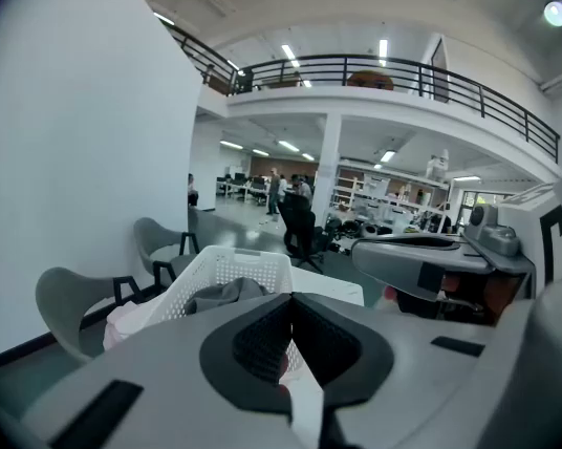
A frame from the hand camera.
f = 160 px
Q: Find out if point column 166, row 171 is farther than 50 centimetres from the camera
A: Yes.
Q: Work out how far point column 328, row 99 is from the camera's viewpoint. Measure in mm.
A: Approximately 2064 millimetres.
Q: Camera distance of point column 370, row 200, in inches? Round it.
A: Approximately 90 inches.
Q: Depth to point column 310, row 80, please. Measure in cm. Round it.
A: Approximately 224 centimetres.
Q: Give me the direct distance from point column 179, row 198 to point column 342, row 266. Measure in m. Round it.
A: Approximately 2.29 metres.
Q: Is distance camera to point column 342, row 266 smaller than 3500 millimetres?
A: Yes.
